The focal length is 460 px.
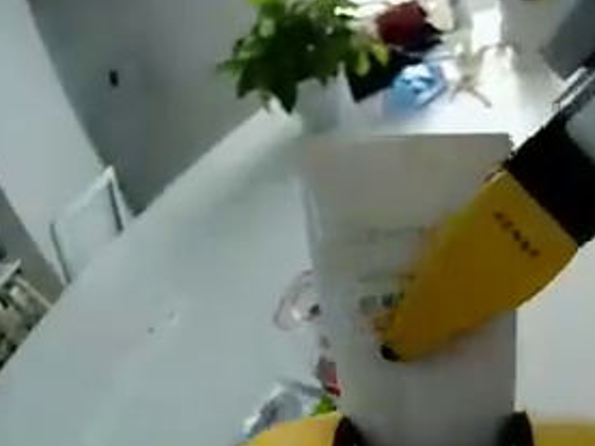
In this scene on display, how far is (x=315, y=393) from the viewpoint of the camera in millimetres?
368

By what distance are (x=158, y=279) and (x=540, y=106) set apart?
2.259 feet

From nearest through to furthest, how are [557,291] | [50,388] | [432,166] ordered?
1. [432,166]
2. [557,291]
3. [50,388]

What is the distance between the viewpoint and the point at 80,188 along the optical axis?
2.624 metres

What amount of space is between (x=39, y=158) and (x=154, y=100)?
2.803 ft

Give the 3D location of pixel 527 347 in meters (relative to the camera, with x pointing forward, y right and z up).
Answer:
(0.295, 0.164, -0.094)

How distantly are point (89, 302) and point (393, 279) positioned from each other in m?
0.894

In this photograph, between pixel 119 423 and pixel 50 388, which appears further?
pixel 50 388

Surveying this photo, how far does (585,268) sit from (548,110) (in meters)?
0.366

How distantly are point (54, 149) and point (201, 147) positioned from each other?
0.974 metres

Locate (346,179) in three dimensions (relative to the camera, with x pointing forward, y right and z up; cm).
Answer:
(11.6, 1.2, 1.1)

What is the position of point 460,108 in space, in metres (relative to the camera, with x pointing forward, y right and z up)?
(0.754, 0.282, 0.205)

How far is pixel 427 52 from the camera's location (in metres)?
1.247

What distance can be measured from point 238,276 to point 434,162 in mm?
538

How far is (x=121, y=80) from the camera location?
2.876m

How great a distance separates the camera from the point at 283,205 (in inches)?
29.75

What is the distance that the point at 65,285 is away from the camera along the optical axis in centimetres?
246.3

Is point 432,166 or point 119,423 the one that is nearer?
point 432,166

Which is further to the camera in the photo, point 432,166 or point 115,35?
point 115,35

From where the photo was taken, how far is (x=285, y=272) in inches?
22.42

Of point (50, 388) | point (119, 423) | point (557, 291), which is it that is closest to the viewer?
point (557, 291)

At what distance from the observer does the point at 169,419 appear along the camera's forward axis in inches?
17.34

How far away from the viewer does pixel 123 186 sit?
133.35 inches
